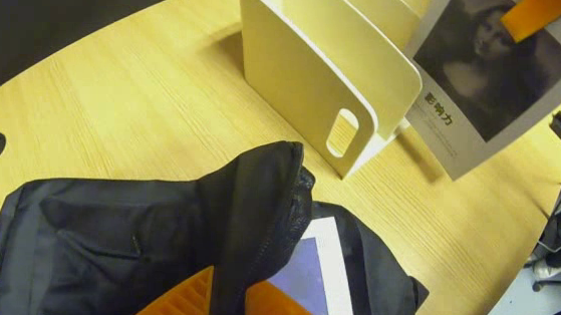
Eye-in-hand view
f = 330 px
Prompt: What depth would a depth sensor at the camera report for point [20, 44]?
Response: 36.8cm.

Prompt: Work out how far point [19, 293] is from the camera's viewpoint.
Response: 21.0cm.

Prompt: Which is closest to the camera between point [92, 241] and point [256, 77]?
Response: Point [92, 241].

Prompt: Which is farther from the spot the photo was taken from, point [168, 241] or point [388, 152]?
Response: Point [388, 152].

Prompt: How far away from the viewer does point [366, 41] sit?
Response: 32.9cm.

